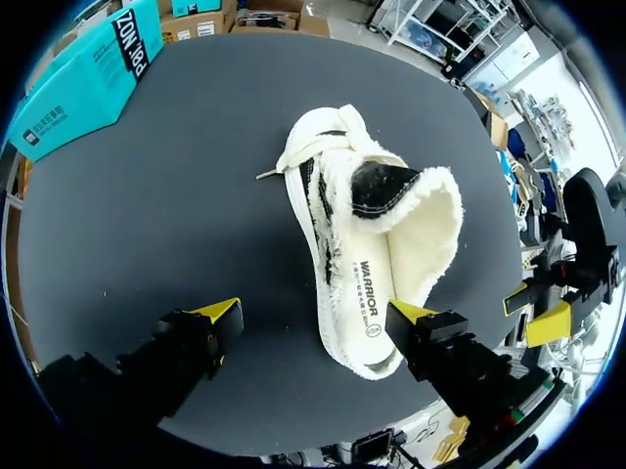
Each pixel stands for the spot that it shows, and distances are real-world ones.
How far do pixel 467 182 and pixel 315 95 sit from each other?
0.296 m

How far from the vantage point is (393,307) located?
0.098 meters

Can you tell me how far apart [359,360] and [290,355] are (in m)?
0.069

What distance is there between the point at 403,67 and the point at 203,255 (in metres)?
0.528

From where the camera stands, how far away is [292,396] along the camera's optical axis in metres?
0.160

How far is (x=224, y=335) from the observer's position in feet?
0.260

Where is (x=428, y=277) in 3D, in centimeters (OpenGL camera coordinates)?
(8.1, -3.5, -12.9)

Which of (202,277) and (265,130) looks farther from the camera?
(265,130)

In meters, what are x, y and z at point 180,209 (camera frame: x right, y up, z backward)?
(-0.131, 0.019, -0.170)

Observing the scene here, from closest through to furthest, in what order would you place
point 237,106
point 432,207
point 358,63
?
point 432,207
point 237,106
point 358,63

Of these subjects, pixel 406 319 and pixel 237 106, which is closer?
pixel 406 319

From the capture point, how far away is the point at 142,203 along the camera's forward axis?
0.520ft

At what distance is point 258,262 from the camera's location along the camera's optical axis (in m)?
0.181

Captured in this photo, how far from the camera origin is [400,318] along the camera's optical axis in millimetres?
89

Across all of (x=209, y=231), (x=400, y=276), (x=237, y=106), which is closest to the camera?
(x=400, y=276)

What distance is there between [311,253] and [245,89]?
8.93 inches

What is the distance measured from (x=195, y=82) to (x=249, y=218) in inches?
8.92

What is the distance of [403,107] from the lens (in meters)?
0.285

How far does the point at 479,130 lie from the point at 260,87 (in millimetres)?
549

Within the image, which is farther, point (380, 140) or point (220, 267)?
point (380, 140)

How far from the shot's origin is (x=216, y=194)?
0.600 ft

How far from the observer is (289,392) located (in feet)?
0.527

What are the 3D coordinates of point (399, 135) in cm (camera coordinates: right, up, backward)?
(12.4, 13.8, -26.3)
